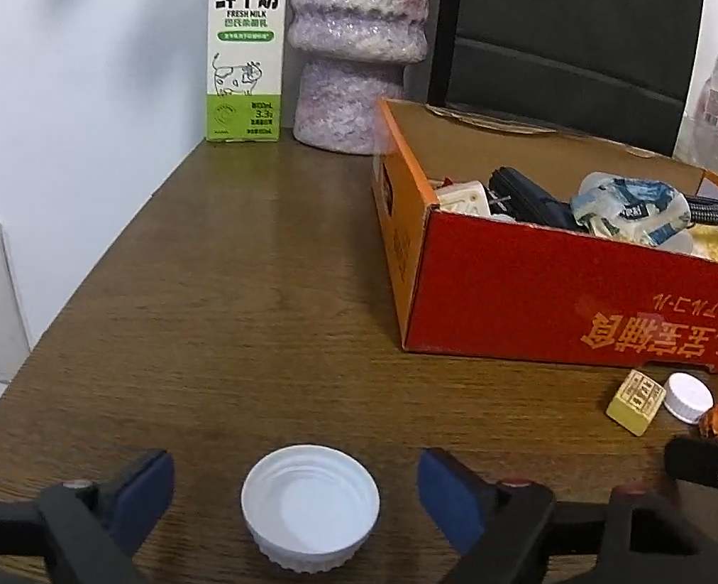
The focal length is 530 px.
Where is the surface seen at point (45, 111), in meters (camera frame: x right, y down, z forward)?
(-0.394, -0.241, 0.567)

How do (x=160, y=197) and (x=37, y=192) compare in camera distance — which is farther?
(x=37, y=192)

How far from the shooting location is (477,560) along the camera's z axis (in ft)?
0.23

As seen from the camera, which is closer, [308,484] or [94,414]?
[308,484]

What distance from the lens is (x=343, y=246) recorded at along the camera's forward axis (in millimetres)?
326

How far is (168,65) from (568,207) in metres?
0.48

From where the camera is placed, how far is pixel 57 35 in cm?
51.8

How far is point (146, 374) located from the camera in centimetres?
20.8

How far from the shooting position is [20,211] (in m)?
0.64

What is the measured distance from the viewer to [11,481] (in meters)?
0.15

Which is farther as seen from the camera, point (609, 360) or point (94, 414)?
point (609, 360)

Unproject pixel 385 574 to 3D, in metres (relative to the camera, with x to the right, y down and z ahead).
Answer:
(0.010, 0.086, 0.146)

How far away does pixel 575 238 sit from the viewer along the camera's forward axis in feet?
0.68

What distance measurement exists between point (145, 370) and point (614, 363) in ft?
0.74

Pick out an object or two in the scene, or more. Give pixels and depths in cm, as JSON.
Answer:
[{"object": "milk carton", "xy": [245, 29], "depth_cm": 44.3}, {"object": "cap", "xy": [689, 396], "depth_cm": 22.4}, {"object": "large white lid", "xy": [311, 512], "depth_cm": 14.4}, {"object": "wooden table", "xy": [231, 292], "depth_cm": 26.9}, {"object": "purple vase", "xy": [359, 29], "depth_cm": 42.1}]

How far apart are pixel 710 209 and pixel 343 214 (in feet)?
0.90

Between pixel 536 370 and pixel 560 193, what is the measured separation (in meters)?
0.25

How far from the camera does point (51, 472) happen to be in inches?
6.16
